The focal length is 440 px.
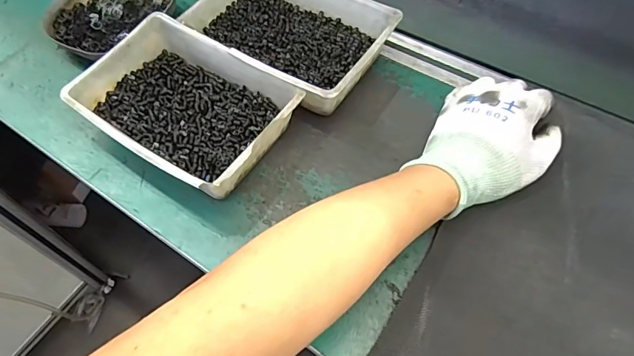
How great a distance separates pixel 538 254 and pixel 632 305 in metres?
0.073

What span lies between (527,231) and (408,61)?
8.52 inches

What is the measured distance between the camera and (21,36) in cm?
51.5

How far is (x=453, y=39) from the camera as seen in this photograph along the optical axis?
1.698ft

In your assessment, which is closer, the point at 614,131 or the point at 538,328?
the point at 538,328

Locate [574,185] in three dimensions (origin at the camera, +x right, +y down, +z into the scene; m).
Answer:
(0.230, 0.006, 0.414)

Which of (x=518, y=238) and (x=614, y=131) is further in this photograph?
(x=614, y=131)

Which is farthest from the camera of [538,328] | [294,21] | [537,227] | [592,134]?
[294,21]

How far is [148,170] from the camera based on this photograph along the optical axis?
42.5cm

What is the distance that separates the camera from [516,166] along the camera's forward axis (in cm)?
37.3

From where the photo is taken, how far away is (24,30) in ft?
1.702

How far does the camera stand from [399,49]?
50.0cm

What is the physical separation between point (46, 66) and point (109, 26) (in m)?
0.088

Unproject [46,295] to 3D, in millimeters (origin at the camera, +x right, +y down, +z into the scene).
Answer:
(-530, 231, 822)

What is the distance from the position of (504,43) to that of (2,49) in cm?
60.2

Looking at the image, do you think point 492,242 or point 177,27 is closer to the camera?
point 492,242

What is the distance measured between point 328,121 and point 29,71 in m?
0.363

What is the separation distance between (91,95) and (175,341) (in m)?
0.319

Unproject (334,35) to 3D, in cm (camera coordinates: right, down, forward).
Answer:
(1.9, -16.0, 48.4)

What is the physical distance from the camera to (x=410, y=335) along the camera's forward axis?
1.149 ft

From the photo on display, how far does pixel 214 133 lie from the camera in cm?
41.8

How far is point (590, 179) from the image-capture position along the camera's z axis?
416 mm

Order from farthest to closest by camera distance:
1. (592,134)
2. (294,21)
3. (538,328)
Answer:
(294,21)
(592,134)
(538,328)
